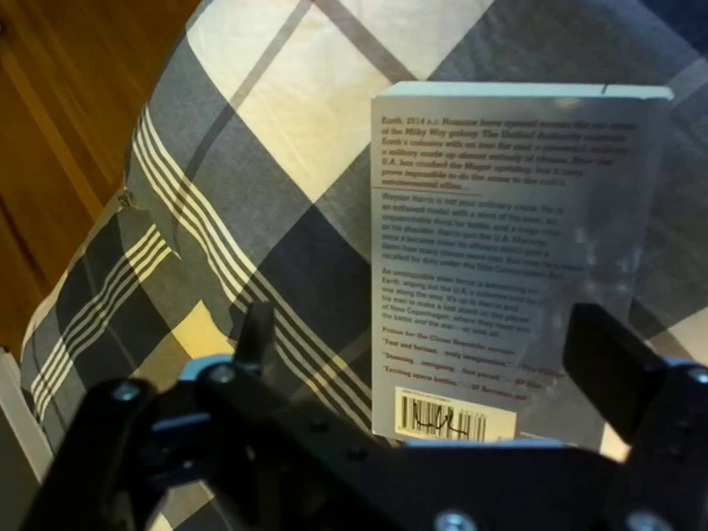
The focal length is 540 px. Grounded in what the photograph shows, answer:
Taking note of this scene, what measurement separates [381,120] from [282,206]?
9.6 cm

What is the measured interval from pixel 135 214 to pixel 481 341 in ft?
1.415

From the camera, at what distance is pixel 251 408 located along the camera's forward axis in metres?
0.102

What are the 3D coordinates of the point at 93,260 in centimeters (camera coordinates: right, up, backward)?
(-29.8, 0.6, -59.9)

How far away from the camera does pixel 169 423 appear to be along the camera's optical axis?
107 millimetres

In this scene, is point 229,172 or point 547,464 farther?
point 229,172

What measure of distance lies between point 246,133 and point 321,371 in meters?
0.148

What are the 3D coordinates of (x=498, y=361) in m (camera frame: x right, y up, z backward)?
(0.064, -0.043, -0.248)

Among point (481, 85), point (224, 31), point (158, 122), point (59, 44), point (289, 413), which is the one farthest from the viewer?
point (59, 44)

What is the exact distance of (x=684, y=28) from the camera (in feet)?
0.681

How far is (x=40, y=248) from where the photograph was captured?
5.555 ft

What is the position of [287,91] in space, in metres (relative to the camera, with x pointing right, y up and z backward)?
(-0.035, 0.092, -0.286)

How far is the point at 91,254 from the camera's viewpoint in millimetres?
604

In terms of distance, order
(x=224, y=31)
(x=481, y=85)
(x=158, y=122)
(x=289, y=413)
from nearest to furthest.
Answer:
(x=289, y=413) < (x=481, y=85) < (x=224, y=31) < (x=158, y=122)

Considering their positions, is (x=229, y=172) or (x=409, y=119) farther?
(x=229, y=172)

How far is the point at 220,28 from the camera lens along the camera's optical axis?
0.314m

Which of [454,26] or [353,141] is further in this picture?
[353,141]

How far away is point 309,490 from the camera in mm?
86

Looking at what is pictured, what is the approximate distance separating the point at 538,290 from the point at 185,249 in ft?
0.812

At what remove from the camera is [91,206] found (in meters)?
1.559

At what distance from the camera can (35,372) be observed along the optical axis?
0.663 meters

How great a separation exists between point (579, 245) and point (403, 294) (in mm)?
76

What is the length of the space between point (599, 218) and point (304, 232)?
5.87 inches
